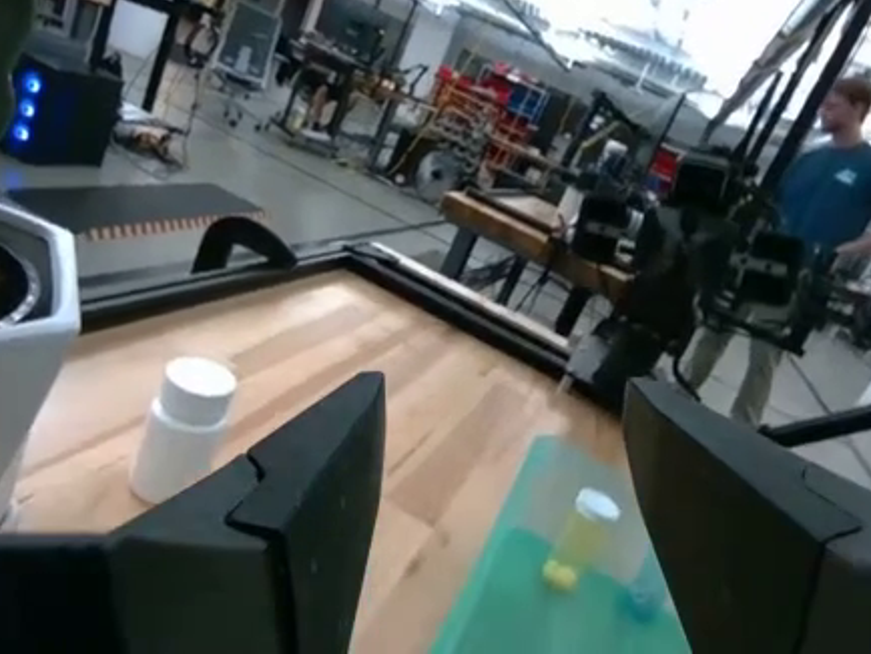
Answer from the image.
How much distance separates the camera from the round cap at pixel (199,386)? -> 33.0 cm
How much distance separates the camera from the bottle at pixel (597,512)? -> 39.9 cm
need width of the round cap at pixel (199,386) -> 3.3 cm
